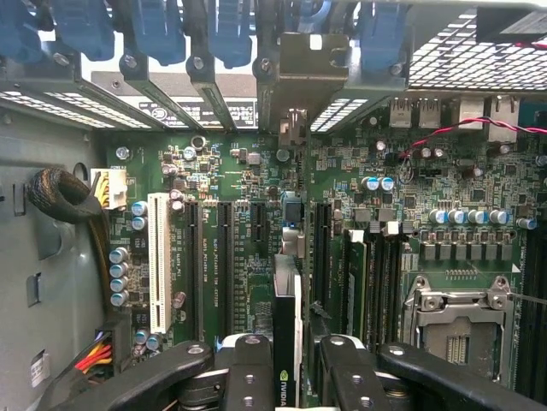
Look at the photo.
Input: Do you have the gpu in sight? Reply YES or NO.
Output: YES
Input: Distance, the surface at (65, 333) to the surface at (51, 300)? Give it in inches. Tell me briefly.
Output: Around 0.9 in.
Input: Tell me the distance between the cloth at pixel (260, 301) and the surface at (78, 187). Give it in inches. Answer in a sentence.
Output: I'd need a view that shows the cloth, and this one doesn't.
